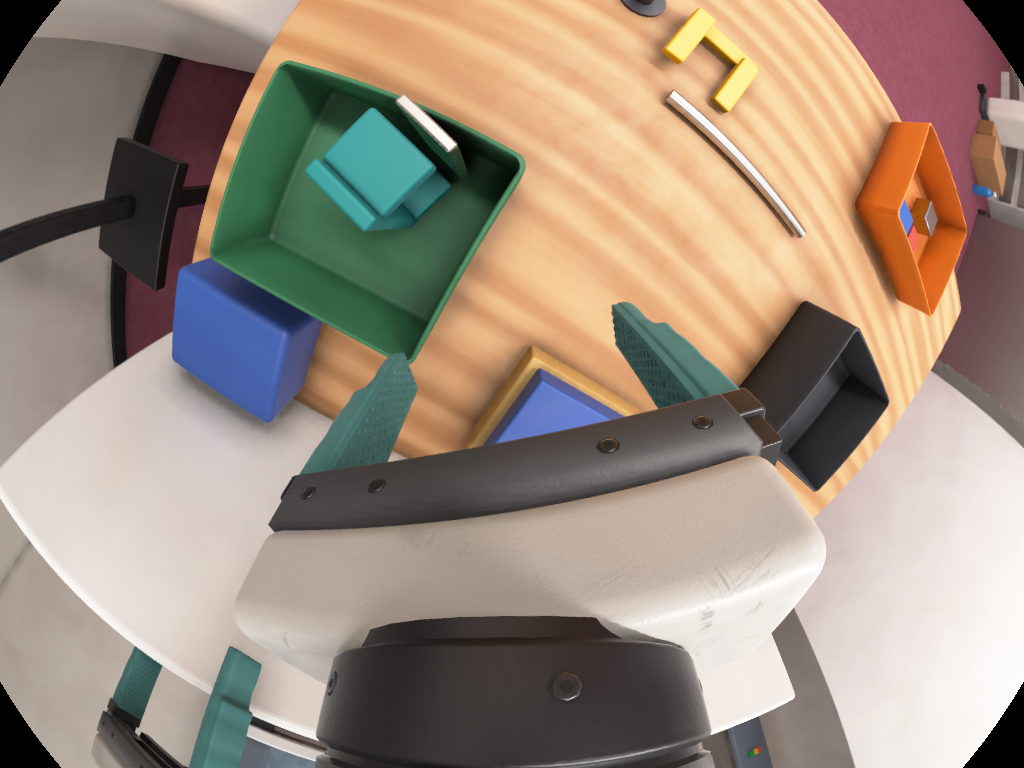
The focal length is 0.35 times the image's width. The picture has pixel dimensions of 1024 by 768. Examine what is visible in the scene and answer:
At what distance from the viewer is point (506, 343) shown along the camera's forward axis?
37.3cm

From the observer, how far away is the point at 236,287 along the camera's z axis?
267 millimetres

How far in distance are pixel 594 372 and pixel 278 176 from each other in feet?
1.29

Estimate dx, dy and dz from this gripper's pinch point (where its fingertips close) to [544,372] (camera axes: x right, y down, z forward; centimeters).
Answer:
(3.2, 0.8, 15.6)

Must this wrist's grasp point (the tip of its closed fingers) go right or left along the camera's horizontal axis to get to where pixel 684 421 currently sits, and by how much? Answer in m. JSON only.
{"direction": "right", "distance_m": 0.037}

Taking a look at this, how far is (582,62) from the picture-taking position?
23.4 cm

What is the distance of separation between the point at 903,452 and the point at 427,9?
8.691ft

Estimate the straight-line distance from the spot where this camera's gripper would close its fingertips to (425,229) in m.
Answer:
0.20

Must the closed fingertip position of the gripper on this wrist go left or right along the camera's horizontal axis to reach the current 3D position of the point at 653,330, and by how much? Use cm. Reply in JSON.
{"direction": "right", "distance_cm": 5.7}

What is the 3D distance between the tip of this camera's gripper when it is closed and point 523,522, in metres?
0.14

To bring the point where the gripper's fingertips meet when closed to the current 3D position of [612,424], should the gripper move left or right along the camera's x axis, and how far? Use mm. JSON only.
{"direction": "right", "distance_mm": 22}

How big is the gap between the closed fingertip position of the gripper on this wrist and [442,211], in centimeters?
19.6

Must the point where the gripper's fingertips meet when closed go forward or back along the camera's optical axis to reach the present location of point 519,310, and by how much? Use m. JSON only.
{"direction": "forward", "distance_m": 0.171}

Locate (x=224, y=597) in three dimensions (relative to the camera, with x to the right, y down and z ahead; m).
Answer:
(-0.226, 0.168, 0.180)

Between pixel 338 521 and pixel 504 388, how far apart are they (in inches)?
12.51

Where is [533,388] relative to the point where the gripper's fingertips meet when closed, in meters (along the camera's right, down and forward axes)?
(0.021, 0.023, 0.144)

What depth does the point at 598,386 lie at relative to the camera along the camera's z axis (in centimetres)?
38.7

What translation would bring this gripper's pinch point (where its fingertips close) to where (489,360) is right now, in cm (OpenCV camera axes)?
(-2.3, -0.6, 19.7)

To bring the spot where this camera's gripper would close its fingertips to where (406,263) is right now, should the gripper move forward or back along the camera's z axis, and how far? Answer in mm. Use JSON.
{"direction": "forward", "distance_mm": 142}

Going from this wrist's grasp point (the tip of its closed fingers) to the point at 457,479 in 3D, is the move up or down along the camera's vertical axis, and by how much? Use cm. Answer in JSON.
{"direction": "down", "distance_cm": 3.8}
